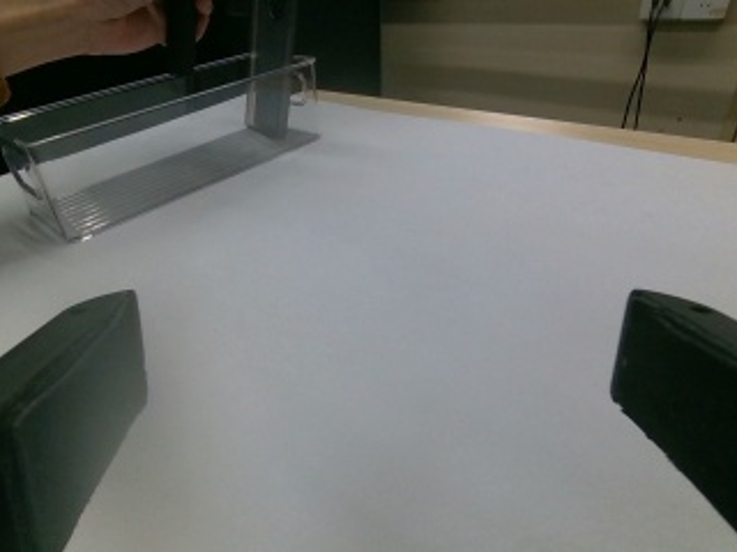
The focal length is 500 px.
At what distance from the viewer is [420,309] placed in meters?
0.250

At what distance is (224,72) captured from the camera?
45.7cm

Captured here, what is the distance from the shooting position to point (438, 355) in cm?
22.2

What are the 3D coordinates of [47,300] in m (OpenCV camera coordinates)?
(-0.189, 0.014, 0.280)

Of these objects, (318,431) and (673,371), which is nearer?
(673,371)

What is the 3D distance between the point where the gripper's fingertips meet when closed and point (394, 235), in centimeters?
20.3

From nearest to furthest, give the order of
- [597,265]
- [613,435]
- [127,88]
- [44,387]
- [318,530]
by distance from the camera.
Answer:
[44,387], [318,530], [613,435], [597,265], [127,88]

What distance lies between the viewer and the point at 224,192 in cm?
39.0

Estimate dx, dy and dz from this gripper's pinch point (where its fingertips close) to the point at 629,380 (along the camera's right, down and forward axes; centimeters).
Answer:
(4.5, 1.2, -2.1)

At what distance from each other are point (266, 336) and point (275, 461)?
71mm

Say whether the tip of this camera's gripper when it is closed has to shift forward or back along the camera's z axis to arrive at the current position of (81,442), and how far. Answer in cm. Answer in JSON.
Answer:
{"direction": "back", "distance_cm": 4.5}

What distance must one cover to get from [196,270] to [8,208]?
236 mm

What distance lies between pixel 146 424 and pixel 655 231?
285 millimetres

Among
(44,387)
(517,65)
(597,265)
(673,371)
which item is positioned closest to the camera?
(44,387)

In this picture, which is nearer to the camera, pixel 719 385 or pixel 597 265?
pixel 719 385

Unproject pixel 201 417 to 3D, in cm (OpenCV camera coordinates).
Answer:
(-6.9, 5.8, 20.1)

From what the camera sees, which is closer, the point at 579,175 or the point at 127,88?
the point at 579,175

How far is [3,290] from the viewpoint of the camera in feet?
0.964

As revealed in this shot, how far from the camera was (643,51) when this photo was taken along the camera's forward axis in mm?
1320

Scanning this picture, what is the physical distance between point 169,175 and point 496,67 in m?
1.403

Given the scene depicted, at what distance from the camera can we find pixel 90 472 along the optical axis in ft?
0.234

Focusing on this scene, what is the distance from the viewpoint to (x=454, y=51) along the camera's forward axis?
1599 mm

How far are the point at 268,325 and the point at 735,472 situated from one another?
0.202 m

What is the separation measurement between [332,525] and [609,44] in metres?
1.520

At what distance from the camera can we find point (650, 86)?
1348 mm

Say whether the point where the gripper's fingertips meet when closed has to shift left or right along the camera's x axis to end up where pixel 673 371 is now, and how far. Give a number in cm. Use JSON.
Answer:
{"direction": "right", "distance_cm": 4.7}

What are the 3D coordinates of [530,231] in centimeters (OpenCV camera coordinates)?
(9.6, -2.7, 30.6)
